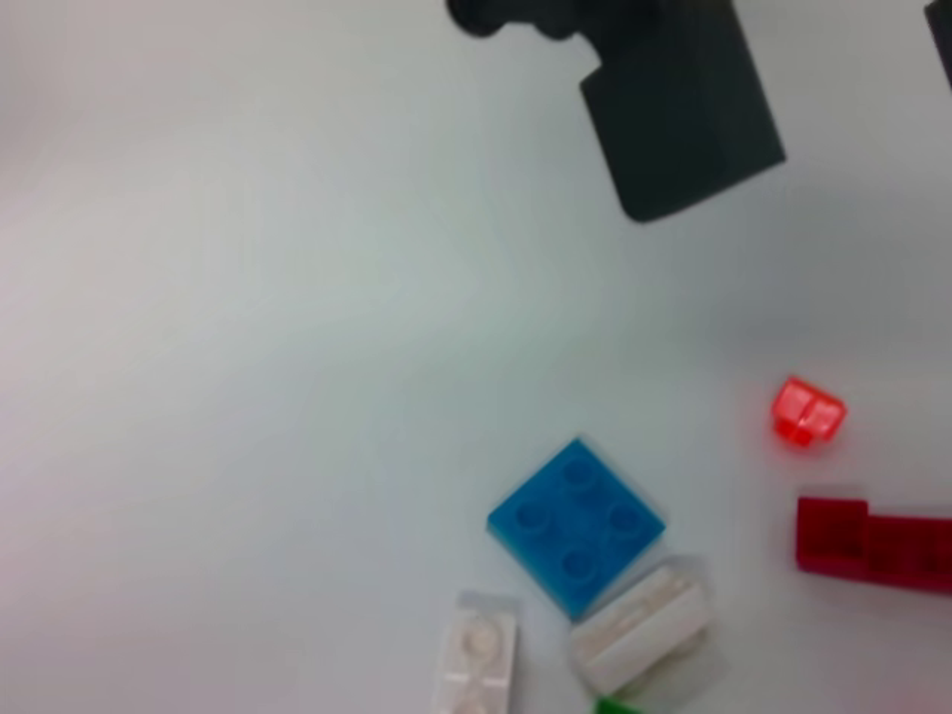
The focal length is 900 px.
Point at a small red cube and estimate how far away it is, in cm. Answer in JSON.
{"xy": [806, 408], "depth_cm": 22.7}
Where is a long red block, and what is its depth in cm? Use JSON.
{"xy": [873, 542], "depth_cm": 21.5}
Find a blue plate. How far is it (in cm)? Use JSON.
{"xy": [576, 524], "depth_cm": 21.7}
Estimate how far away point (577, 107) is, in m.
0.286
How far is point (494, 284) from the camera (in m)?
0.258
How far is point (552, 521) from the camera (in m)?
0.217
